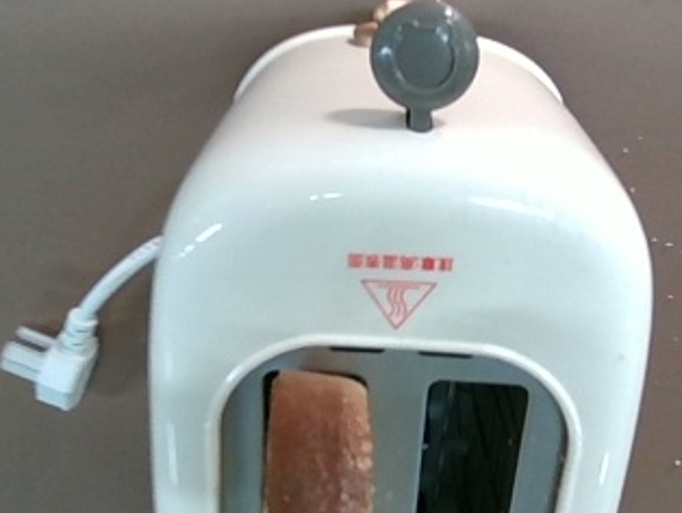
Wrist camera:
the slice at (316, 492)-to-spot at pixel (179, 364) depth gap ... 2.3 inches
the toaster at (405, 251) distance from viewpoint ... 7.5 inches
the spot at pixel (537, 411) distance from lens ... 8.2 inches
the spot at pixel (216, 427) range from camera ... 8.3 inches
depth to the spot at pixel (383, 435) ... 8.5 inches
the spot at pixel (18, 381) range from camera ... 15.7 inches
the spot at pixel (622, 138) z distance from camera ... 13.5 inches
